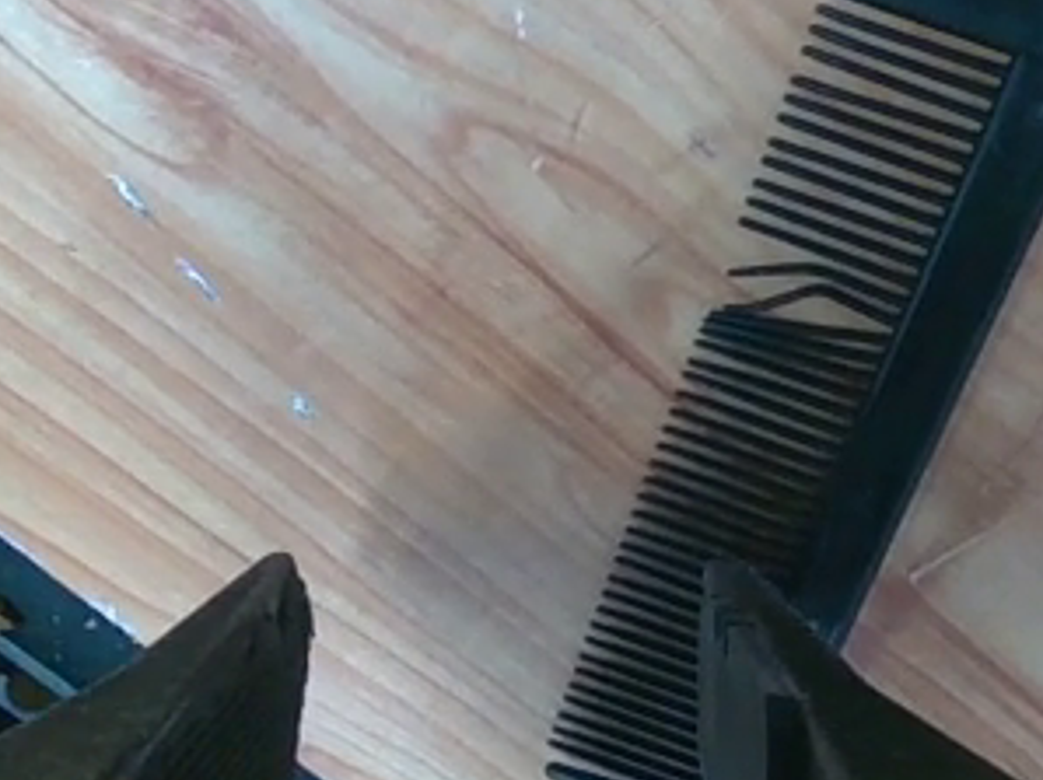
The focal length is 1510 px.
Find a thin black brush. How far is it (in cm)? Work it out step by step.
Location: (957, 71)
Endpoints: (787, 104), (1040, 223)
Apparent size = sqrt((1040 - 787)^2 + (223 - 104)^2) = 280 px
Real size ≈ 2.5 cm
Depth = focal length * real size / apparent size = 1510 * 2.5 / 280 = 13.5 cm
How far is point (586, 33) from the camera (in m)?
0.135
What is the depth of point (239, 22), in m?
0.140
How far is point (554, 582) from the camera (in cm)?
16.2
